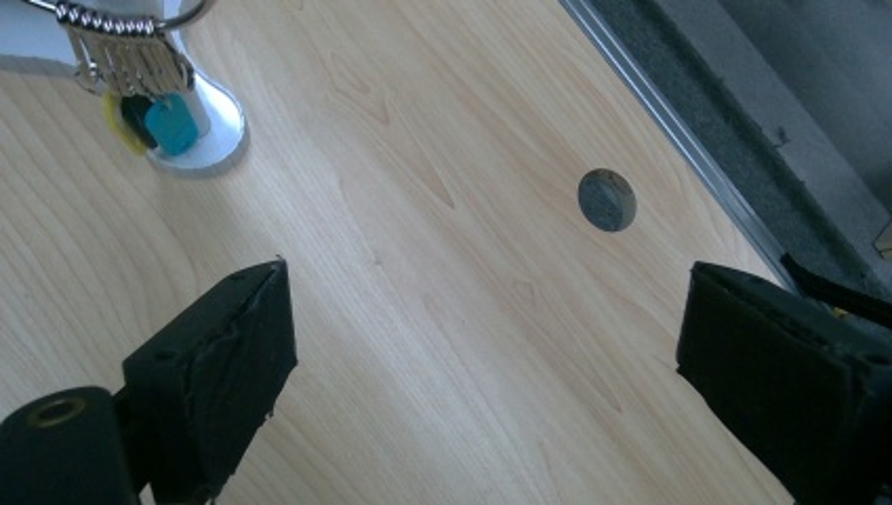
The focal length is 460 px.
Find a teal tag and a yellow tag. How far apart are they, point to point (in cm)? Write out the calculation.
Teal tag: pixel (171, 127), depth ≈ 23.0 cm
Yellow tag: pixel (123, 131), depth ≈ 21.9 cm
Difference in the image plane ≈ 1.8 cm
Depth difference = 23.0 - 21.9 = 1.1 cm
Distance = √(difference in the image plane² + depth difference²) = √(1.8² + 1.1²) = 2.1 cm
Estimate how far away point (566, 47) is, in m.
0.36
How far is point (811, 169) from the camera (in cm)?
123.8
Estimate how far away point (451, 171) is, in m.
0.31
